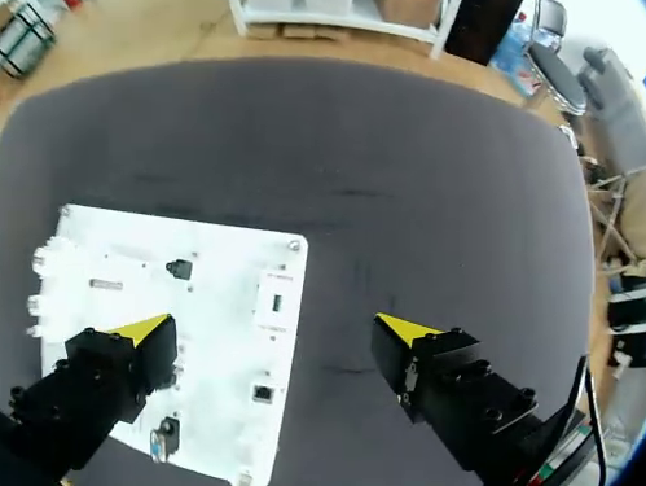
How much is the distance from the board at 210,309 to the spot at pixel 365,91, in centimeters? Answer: about 28.0cm
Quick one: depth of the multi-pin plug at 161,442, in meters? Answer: about 0.147m
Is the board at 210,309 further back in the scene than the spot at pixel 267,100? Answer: nope
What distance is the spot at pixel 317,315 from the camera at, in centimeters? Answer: about 23.0cm
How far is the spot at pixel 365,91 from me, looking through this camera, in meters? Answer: about 0.278m
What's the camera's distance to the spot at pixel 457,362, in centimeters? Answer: about 7.1cm
